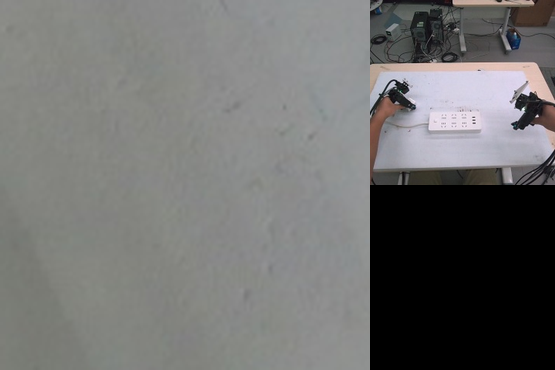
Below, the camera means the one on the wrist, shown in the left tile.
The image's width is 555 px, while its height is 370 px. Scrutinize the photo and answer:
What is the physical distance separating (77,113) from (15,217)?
3.9cm

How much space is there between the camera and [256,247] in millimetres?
218

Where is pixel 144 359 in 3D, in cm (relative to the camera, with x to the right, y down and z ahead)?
(-1.4, 5.8, 20.4)

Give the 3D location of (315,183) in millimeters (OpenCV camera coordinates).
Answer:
(43, -1, 225)

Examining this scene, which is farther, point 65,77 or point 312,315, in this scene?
point 312,315

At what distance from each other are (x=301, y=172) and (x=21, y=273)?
10.2cm

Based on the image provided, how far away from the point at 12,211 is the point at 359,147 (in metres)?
0.123

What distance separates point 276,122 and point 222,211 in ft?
0.118

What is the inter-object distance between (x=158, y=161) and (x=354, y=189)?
7.1cm

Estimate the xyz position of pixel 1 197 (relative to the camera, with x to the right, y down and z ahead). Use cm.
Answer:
(-5.8, 0.4, 18.7)

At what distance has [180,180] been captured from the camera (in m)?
0.208

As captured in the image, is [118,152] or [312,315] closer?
[118,152]

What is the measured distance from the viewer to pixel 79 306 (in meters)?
0.196

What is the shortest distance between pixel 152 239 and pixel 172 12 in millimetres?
76

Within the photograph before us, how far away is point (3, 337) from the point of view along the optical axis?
0.188m

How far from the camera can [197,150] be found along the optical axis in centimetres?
21.0

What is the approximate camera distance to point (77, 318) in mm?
196

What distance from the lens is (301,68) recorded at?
0.223 metres

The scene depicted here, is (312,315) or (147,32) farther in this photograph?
(312,315)

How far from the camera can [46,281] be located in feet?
0.631

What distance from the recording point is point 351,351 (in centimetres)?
23.0
